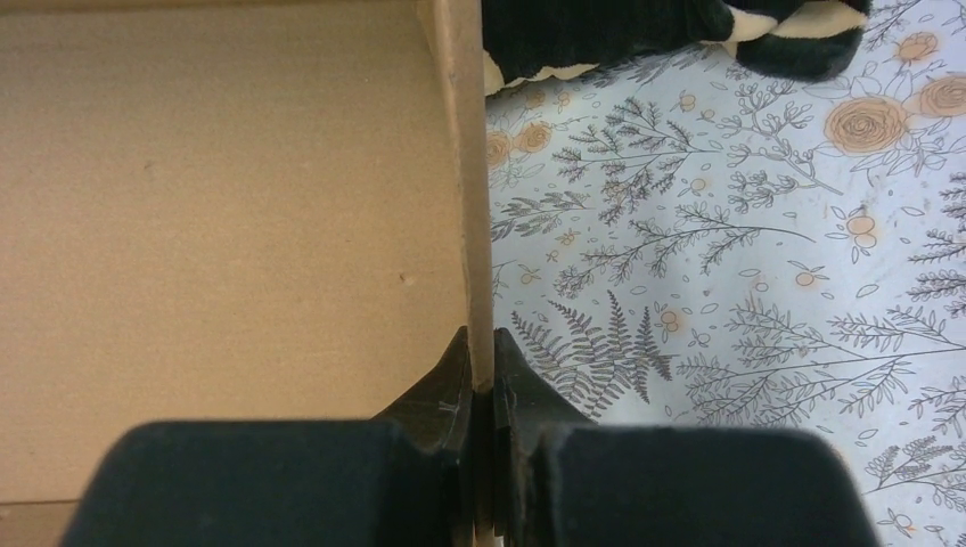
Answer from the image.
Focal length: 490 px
How far is it, along the gripper's heading, from the fingertips to the sheet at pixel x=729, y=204 in inches? A rough figure will do. Write numbers in words.
six inches
I want to know the distance between the gripper fingertips and the box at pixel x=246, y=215. (in inches) A rough figure will do. Write numbers in words.
three inches
Does the end effector need a leftward or rightward shift to align with the sheet?
right
